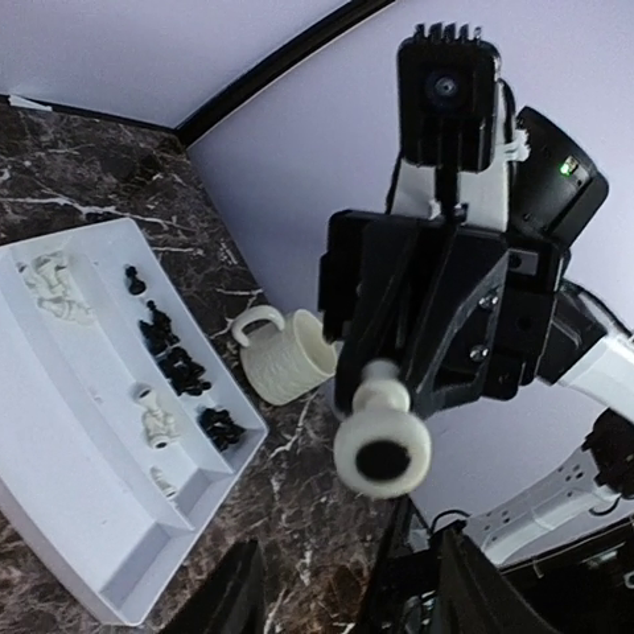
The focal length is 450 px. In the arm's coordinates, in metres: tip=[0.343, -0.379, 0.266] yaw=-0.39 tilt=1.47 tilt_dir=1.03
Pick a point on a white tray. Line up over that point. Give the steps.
White tray: at (31, 388)
Spot straight below the gripper: (2, 615)
Gap right in the image ≈ -0.053 m (as if seen from straight overhead; perspective puts the point's pixel right of the landing spot)
Gap up in the image ≈ 0.155 m
Image right, in the arm's axes = (cos(yaw), sin(yaw)) = (cos(-0.39), sin(-0.39)) = (0.925, -0.380)
Image up, in the arm's axes = (-sin(yaw), cos(yaw)) = (0.380, 0.925)
Move = gap right · image right + gap up · image up = -0.053 · (0.925, -0.380) + 0.155 · (0.380, 0.925) = (0.010, 0.164) m
Target = tip + move = (0.343, -0.379) + (0.010, 0.164) = (0.353, -0.215) m
Distance to move = √(0.010² + 0.164²) = 0.164 m
Lined up already (within 0.02 m)? 0.164 ≥ 0.02, so no
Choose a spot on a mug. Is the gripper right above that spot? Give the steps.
Mug: at (287, 357)
Spot straight below the gripper: (2, 615)
Gap right in the image ≈ 0.149 m
Gap up in the image ≈ 0.358 m
Image right, in the arm's axes = (cos(yaw), sin(yaw)) = (cos(-0.39), sin(-0.39)) = (0.925, -0.380)
Image up, in the arm's axes = (-sin(yaw), cos(yaw)) = (0.380, 0.925)
Move = gap right · image right + gap up · image up = 0.149 · (0.925, -0.380) + 0.358 · (0.380, 0.925) = (0.274, 0.275) m
Target = tip + move = (0.343, -0.379) + (0.274, 0.275) = (0.617, -0.104) m
Distance to move = √(0.274² + 0.275²) = 0.388 m
Lined up (within 0.02 m)? 0.388 ≥ 0.02, so no
